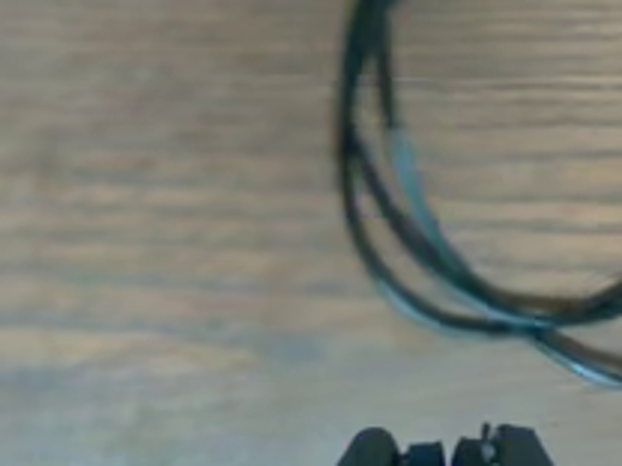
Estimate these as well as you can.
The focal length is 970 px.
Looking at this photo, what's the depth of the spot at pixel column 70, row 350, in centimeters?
Looks like 33.0 cm.
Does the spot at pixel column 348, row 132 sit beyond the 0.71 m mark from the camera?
no
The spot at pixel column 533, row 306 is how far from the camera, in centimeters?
It's roughly 34.0 cm from the lens.
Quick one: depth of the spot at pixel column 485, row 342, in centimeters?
Its depth is about 33.8 cm.
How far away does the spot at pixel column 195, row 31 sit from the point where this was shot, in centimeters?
Roughly 34.6 cm from the viewpoint.
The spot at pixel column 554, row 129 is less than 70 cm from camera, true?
yes
